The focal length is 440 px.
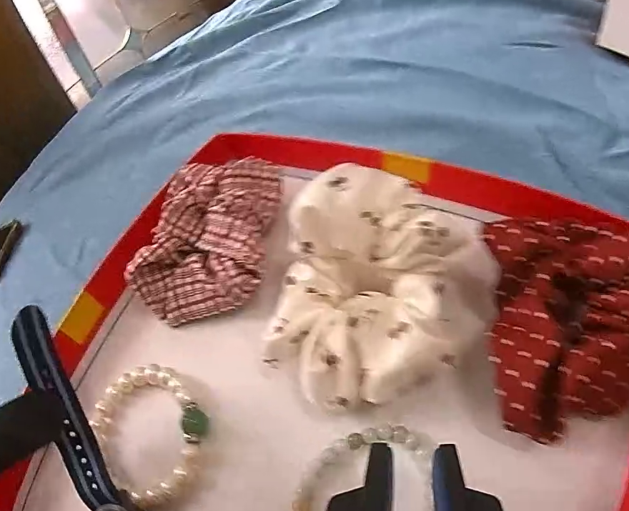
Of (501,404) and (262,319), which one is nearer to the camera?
(501,404)

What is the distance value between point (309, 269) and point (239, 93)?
254 millimetres

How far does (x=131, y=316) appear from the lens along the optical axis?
8.82 inches

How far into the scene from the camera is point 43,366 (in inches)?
5.85

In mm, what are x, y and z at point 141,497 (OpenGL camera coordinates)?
(-77, -93, -152)

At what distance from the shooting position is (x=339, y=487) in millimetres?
138

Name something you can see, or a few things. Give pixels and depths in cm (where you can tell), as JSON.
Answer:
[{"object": "red-rimmed box", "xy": [301, 146], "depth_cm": 23.9}, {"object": "white dotted scrunchie", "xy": [372, 286], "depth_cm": 15.7}, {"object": "checked scrunchie", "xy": [208, 239], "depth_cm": 20.2}, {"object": "pale bead bracelet", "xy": [344, 447]}, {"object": "dark red scrunchie", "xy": [580, 307], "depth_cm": 12.9}]

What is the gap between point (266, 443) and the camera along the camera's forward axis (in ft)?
0.52

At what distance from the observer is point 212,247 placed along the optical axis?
0.20 m

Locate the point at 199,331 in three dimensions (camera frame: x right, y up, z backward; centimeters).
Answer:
(-5.5, -3.4, -20.1)

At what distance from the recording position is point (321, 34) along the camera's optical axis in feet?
1.36

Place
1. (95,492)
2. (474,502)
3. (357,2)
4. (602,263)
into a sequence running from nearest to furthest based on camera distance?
(474,502)
(602,263)
(95,492)
(357,2)

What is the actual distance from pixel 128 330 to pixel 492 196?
195mm

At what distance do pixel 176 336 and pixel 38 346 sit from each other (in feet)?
0.23

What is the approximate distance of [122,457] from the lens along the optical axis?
6.75 inches

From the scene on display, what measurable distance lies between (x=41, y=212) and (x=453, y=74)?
37.0cm

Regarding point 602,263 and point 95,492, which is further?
point 95,492

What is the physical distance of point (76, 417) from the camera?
0.15 meters
